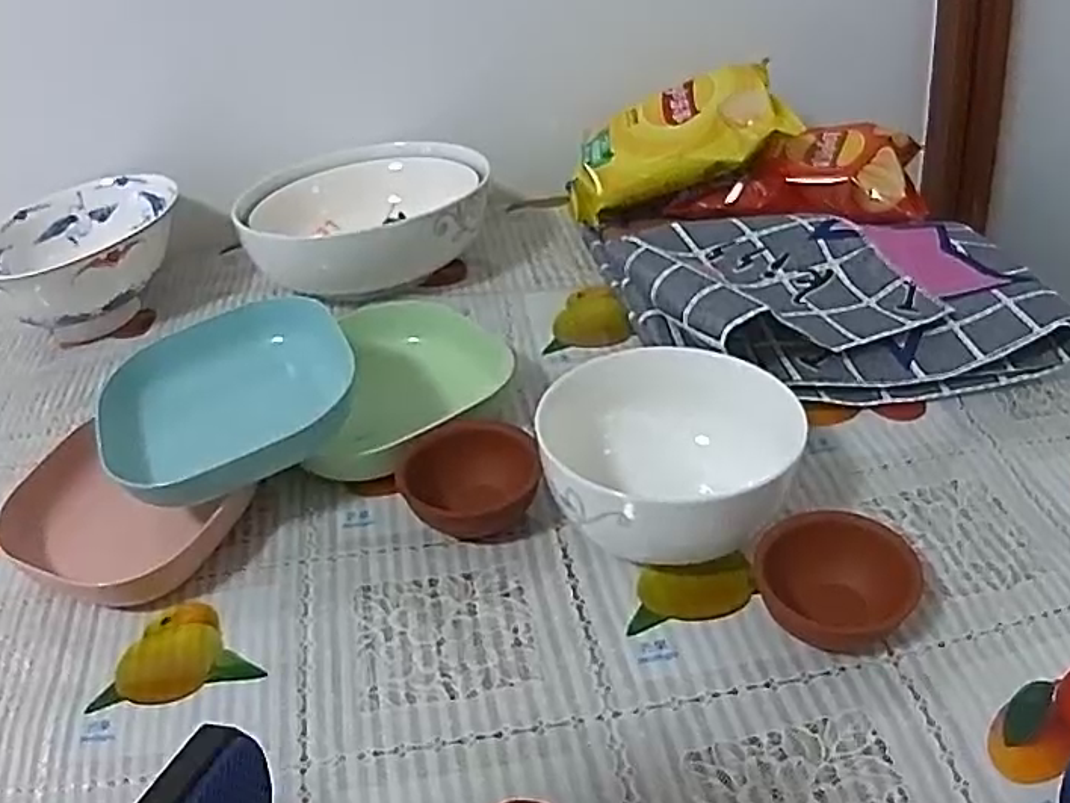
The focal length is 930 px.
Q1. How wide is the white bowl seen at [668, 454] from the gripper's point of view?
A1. 11.6 cm, roughly.

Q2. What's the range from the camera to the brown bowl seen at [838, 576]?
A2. Its depth is about 40.8 cm.

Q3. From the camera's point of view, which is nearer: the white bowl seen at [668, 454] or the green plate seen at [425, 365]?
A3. The white bowl, I think.

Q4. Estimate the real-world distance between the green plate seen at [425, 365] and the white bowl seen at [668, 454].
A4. Around 18.3 cm.

